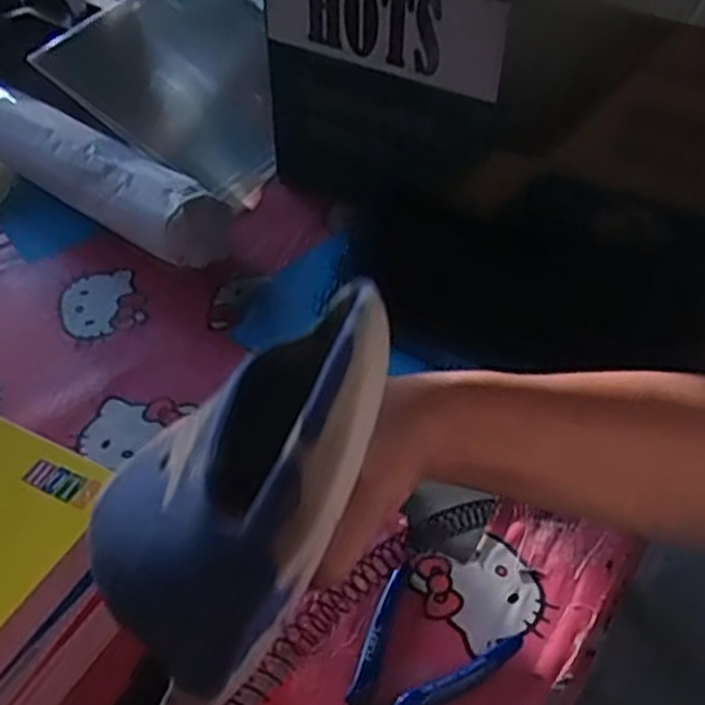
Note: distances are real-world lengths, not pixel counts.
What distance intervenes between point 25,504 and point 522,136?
1.483ft

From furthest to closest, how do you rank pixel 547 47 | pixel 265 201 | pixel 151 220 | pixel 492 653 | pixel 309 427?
1. pixel 265 201
2. pixel 151 220
3. pixel 547 47
4. pixel 492 653
5. pixel 309 427

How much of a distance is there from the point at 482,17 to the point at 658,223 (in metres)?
0.205

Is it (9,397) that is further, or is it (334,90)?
(334,90)

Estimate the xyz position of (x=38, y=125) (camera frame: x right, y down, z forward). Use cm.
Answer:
(-29.0, -20.7, 78.5)

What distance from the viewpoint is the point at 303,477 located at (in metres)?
0.181

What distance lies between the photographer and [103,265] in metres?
0.746

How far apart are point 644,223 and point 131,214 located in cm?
42.2

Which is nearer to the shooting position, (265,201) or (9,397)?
(9,397)

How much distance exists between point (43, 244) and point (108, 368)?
0.611 feet

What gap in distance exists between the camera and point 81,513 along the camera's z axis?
0.440 metres

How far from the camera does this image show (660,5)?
0.576 m

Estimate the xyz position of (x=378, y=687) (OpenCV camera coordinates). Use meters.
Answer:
(0.015, 0.192, 0.455)

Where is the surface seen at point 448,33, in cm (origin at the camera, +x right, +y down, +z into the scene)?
(7.1, -23.5, 64.0)

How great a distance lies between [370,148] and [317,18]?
0.355 feet

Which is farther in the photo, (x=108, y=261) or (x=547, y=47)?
(x=108, y=261)

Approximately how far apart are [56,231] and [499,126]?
1.347 ft

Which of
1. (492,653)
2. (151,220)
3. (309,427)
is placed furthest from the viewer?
(151,220)

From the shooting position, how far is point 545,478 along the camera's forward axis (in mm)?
339

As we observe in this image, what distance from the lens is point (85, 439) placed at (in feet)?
1.970

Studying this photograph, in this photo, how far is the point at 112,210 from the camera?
2.399ft

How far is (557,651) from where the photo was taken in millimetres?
472

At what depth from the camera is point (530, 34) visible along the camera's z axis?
0.604 metres
